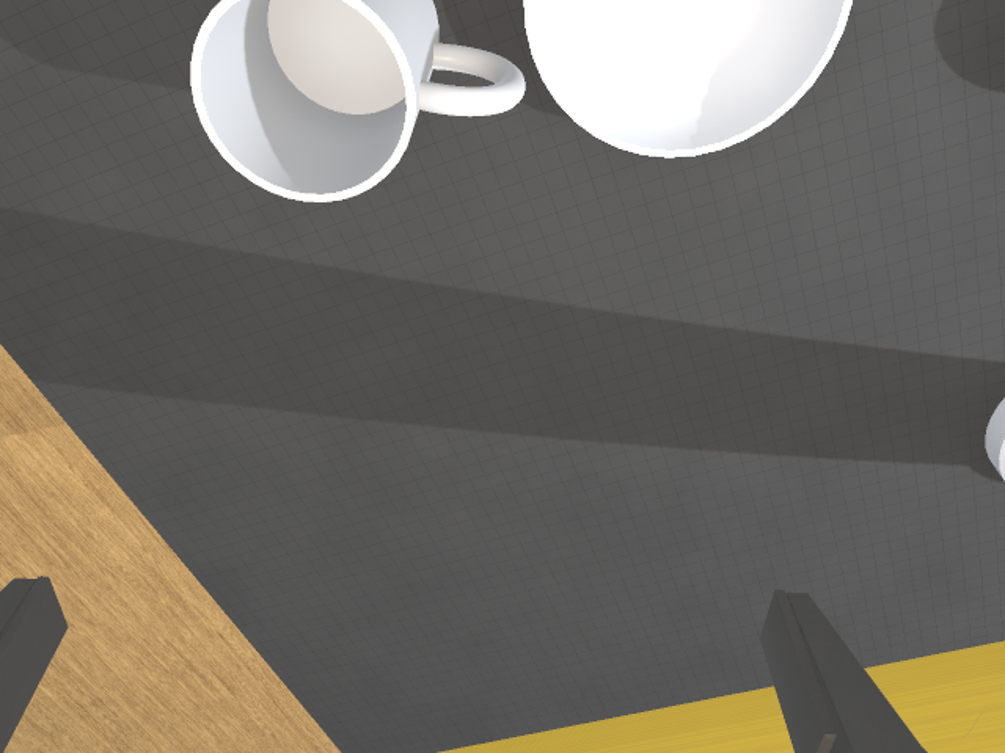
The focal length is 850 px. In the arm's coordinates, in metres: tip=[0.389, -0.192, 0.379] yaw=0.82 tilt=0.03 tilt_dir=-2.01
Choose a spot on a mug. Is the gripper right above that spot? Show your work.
Mug: pixel (330, 88)
Going straight down, the gripper lands at: (486, 82)
Offset right in the image ≈ -0.067 m
Offset up in the image ≈ -0.005 m
Image right, in the arm's axes = (cos(yaw), sin(yaw)) = (cos(0.82), sin(0.82)) = (0.682, 0.731)
Image up, in the arm's axes = (-sin(yaw), cos(yaw)) = (-0.731, 0.682)
Move = offset right · image right + offset up · image up = -0.067 · (0.682, 0.731) + (-0.005) · (-0.731, 0.682) = (-0.042, -0.052) m
New position = tip + move = (0.389, -0.192) + (-0.042, -0.052) = (0.347, -0.244) m
Distance to move = √((-0.042)² + (-0.052)²) = 0.067 m
Lined up (within 0.02 m)? 0.067 ≥ 0.02, so no
